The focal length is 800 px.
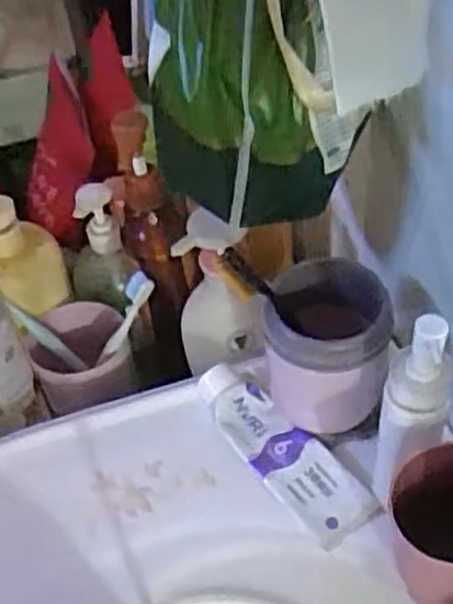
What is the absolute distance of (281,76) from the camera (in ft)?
1.55

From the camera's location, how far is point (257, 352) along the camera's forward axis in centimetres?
68.6

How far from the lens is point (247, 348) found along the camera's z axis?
2.241 ft

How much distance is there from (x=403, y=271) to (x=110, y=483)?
0.27 meters

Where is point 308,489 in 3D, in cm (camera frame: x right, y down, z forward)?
(6.1, 13.8, 57.3)

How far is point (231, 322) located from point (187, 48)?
0.24m

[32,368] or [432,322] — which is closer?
[432,322]

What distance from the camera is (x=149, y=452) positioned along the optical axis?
0.61m

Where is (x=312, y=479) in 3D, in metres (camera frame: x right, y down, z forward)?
(0.063, 0.131, 0.577)

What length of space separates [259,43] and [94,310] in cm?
35.1

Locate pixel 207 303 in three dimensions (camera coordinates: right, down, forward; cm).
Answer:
(-1.5, 0.3, 67.0)

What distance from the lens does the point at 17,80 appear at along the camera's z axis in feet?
8.32

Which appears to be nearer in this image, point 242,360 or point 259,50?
point 259,50

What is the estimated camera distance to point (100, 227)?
756 millimetres

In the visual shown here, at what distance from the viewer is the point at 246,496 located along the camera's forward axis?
0.58 meters

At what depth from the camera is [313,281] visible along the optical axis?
1.828ft

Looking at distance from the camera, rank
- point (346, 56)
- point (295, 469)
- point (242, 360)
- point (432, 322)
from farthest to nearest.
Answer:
point (242, 360)
point (295, 469)
point (432, 322)
point (346, 56)

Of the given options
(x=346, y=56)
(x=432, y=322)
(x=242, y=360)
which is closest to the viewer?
(x=346, y=56)

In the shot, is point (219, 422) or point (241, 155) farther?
point (219, 422)

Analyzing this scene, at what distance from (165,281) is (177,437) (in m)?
0.21

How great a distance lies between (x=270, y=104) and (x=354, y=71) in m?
0.13

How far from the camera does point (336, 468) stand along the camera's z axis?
579 millimetres

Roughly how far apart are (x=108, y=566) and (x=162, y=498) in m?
0.07
